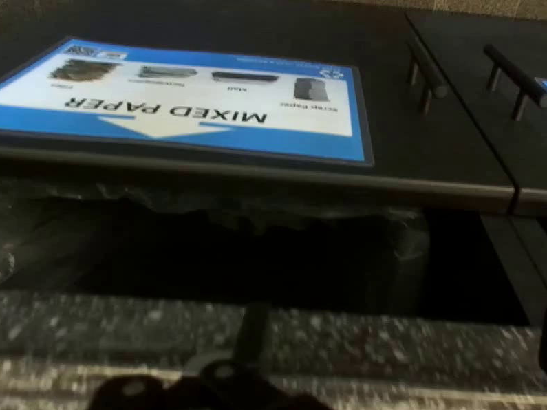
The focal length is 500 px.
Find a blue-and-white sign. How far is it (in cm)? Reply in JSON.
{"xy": [250, 104], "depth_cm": 40.4}
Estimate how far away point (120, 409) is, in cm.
9.8
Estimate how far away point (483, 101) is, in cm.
46.4
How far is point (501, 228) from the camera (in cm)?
32.9
